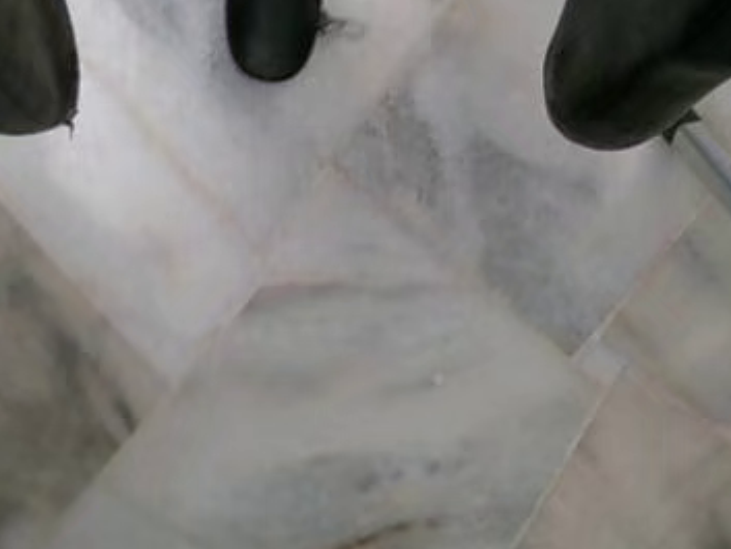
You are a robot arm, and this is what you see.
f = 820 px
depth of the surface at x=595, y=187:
696mm
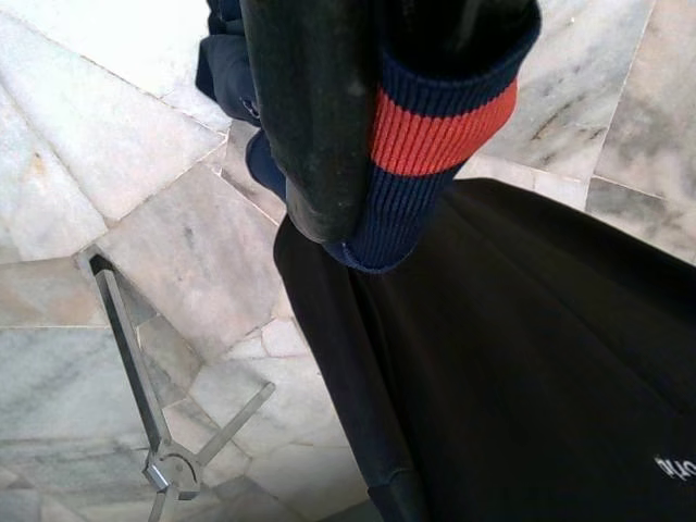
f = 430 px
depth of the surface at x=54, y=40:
592mm
